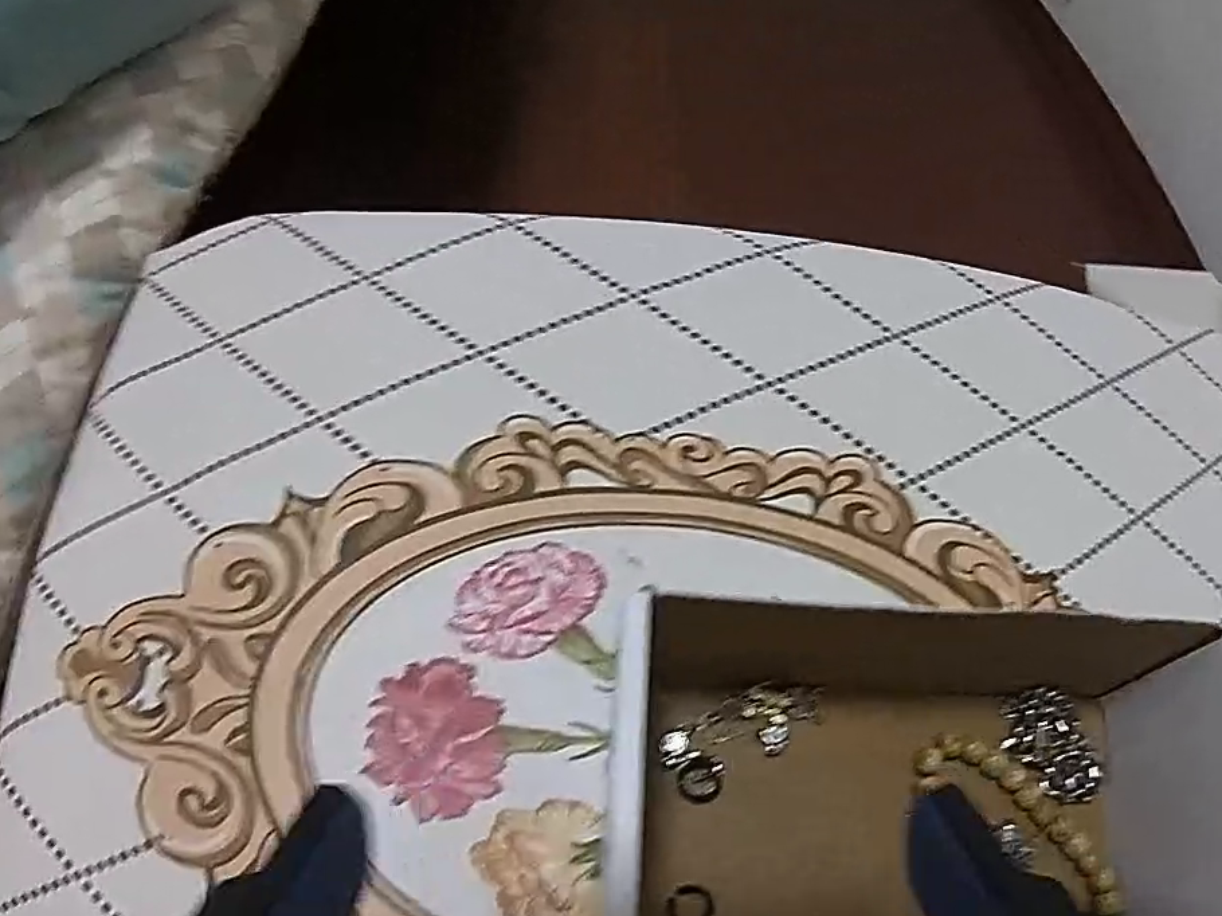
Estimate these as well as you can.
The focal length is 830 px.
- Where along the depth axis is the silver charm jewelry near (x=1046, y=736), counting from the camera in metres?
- 0.241 metres
